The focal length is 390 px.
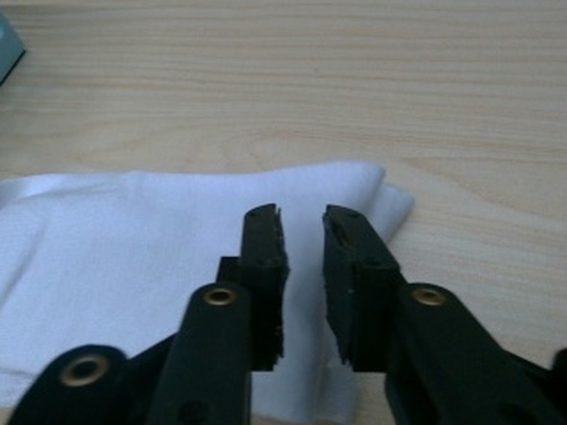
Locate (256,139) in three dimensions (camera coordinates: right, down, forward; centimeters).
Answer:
(-1.3, -3.5, 18.5)

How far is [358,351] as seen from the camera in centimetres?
7.7

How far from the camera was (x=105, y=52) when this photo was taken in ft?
0.755

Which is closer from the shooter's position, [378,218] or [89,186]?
[378,218]

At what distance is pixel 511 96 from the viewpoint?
0.609 feet

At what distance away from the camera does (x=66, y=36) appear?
242mm

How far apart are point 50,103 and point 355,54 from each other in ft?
0.565

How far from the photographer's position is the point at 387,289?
0.244 ft

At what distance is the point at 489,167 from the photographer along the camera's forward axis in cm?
16.7

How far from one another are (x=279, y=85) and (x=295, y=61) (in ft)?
0.068

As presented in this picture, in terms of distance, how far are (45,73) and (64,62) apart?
13 millimetres

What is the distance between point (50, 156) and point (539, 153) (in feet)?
0.753

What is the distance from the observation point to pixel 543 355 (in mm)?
129

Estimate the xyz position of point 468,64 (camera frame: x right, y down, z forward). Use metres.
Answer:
(0.094, -0.075, 0.199)

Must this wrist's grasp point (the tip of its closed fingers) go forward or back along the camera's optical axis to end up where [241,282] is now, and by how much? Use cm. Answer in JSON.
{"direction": "back", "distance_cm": 3.7}

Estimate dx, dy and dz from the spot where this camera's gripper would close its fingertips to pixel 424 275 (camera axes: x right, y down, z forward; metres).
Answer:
(0.048, 0.017, 0.032)

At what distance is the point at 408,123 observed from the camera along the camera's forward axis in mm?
183

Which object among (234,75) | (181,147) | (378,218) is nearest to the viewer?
(378,218)

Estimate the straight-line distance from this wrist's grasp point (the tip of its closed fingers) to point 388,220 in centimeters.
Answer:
5.0

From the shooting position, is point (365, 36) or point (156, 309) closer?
point (156, 309)

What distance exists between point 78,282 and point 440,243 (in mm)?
137

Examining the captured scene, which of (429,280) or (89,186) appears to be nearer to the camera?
(429,280)

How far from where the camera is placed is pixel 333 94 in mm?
196

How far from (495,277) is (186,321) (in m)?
0.123

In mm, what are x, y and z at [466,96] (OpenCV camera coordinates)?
(88, -56, 188)

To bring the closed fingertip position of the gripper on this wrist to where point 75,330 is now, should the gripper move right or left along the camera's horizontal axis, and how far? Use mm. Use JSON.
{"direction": "left", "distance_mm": 67}

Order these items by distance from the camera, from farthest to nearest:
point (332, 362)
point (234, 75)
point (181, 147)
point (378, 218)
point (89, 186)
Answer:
point (234, 75) → point (181, 147) → point (89, 186) → point (378, 218) → point (332, 362)
